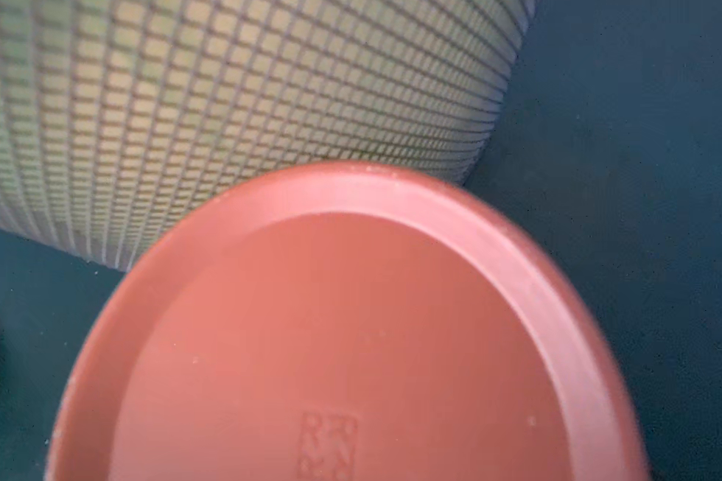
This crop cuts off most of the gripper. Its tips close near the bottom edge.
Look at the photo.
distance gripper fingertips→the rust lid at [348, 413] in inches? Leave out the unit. 1.4
